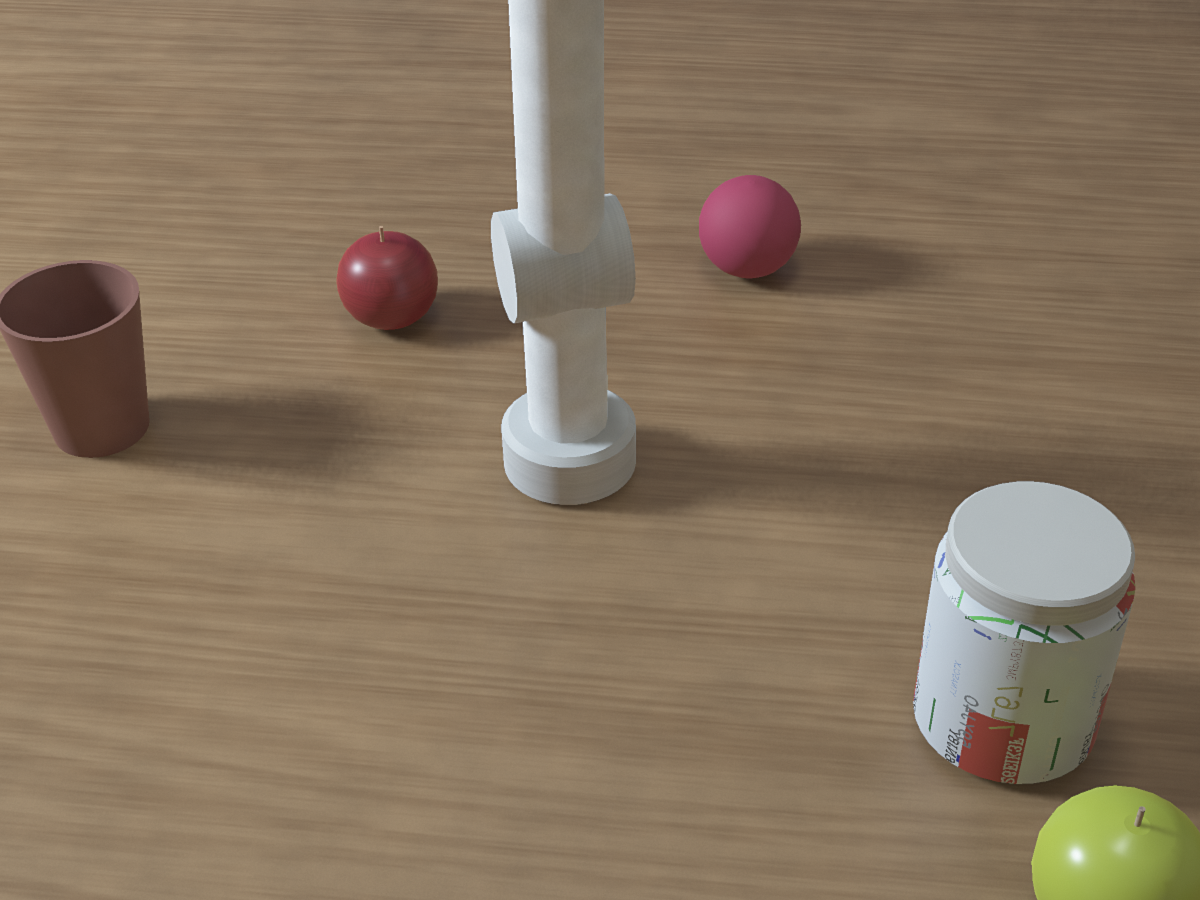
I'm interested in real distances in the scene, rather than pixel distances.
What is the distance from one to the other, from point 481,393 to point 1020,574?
0.40 metres

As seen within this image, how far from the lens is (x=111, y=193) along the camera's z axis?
118.3 cm

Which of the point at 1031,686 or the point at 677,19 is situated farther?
the point at 677,19

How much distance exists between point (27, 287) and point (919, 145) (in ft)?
2.10

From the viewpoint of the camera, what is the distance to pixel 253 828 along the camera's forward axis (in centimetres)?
75.1

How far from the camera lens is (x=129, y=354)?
92.4cm

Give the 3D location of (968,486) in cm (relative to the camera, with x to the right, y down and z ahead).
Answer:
(20.7, 2.1, 92.2)

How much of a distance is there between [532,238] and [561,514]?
0.17 m

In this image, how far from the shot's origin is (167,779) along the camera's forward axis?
0.77 meters

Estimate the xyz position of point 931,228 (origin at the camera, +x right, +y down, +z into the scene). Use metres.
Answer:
(0.228, -0.152, 1.128)

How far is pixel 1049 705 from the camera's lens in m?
0.72

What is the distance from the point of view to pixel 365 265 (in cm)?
101.0

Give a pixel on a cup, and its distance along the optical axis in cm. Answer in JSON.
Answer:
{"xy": [83, 368], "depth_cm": 90.5}

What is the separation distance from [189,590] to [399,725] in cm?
15.3

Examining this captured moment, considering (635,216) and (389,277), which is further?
(635,216)

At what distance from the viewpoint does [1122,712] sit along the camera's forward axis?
2.606 ft

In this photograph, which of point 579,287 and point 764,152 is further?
point 764,152

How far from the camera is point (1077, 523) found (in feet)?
2.37
